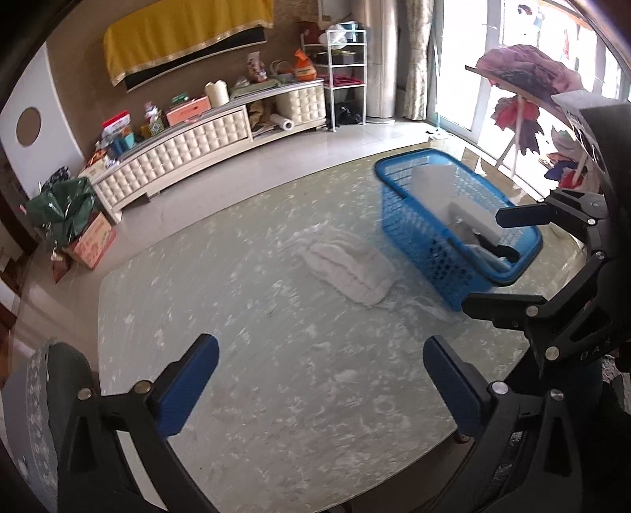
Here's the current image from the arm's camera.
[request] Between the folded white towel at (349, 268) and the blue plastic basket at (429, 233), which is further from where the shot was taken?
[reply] the folded white towel
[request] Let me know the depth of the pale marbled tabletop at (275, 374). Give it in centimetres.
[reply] around 28.4 cm
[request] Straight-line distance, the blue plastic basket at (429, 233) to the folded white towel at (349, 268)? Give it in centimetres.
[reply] around 12.6 cm
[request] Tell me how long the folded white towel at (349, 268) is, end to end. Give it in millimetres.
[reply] around 140 mm
